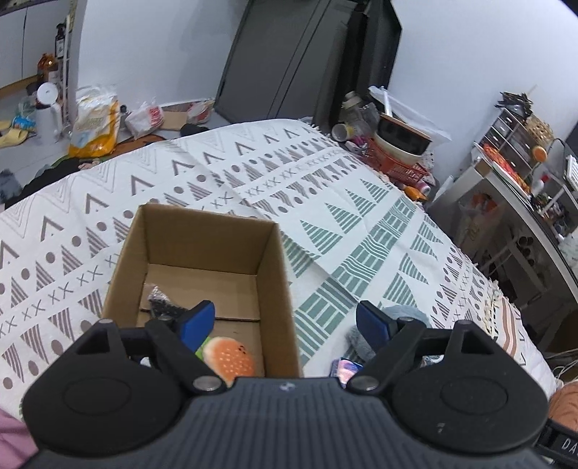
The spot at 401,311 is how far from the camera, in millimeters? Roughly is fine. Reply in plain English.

From the viewpoint of this photo, the spot at 401,311 is 287 mm away.

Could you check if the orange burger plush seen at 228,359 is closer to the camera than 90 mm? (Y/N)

N

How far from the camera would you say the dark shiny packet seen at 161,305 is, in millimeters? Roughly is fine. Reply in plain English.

The depth of the dark shiny packet seen at 161,305 is 250 mm.

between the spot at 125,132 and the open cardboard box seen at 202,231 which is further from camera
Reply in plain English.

Checking the spot at 125,132 against the open cardboard box seen at 202,231, the farther from the camera turns out to be the spot at 125,132.

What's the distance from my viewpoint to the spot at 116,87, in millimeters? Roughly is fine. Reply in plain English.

The range from the camera to the spot at 116,87 is 895 mm.

